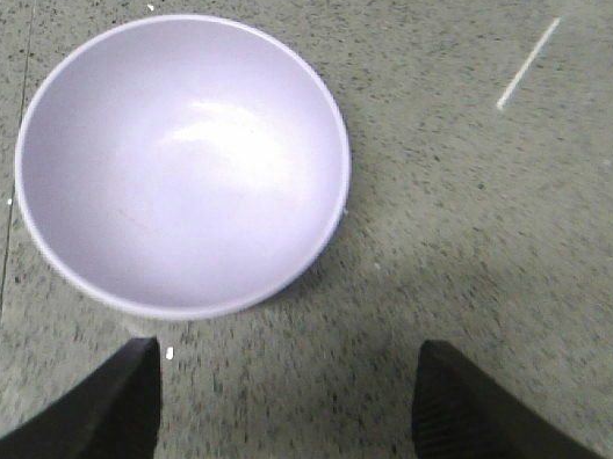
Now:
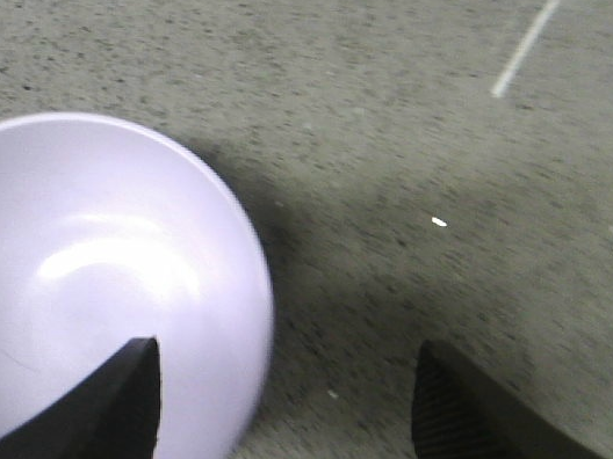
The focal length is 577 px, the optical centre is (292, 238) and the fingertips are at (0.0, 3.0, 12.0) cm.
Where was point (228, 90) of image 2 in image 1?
[302, 34]
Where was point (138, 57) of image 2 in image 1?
[232, 4]
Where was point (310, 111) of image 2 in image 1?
[368, 56]
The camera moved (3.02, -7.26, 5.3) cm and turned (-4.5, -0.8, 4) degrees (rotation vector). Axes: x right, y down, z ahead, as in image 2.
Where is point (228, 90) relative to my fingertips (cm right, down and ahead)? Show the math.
Match in image 1: (302, 34)
Lens distortion: small
Corrected for the turn = (302, 34) rotated by (4.5, 0.8, -4) degrees = (294, -19)
Disparity in y = -19 - 90 = -109 px
Pixels from centre = -19 - 238 = -257 px
Depth = (focal length × move down - pixels from centre × move ahead) / disparity = (577 × (-7.26) - (-257) × 5.3) / (-109) = (-4189.02 - (-1362.1)) / (-109) = -2826.92 / (-109) = 25.9 cm
Right of the camera = (x - centre x) × depth / focal length = (228 - 292) × 25.9 / 577 = -2.9 cm
Down from the camera = (y - centre y) × depth / focal length = (90 - 238) × 25.9 / 577 = -6.6 cm
From the fingertips = (right, down, depth) - fingertips = (-2.9, -6.6, 25.9) - (0.0, 3.0, 12.0) = (-2.9, -9.6, 13.9) cm
Between the fingers? no
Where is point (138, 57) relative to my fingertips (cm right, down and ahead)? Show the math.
Match in image 1: (232, 4)
Lens distortion: small
Corrected for the turn = (232, 4) rotated by (4.5, 0.8, -4) degrees = (220, -45)
Disparity in y = -45 - 57 = -102 px
Pixels from centre = -45 - 238 = -283 px
Depth = (focal length × move down - pixels from centre × move ahead) / disparity = (577 × (-7.26) - (-283) × 5.3) / (-102) = (-4189.02 - (-1499.9)) / (-102) = -2689.12 / (-102) = 26.4 cm
Right of the camera = (x - centre x) × depth / focal length = (138 - 292) × 26.4 / 577 = -7.0 cm
Down from the camera = (y - centre y) × depth / focal length = (57 - 238) × 26.4 / 577 = -8.3 cm
From the fingertips = (right, down, depth) - fingertips = (-7.0, -8.3, 26.4) - (0.0, 3.0, 12.0) = (-7.0, -11.3, 14.4) cm
Between the fingers? no
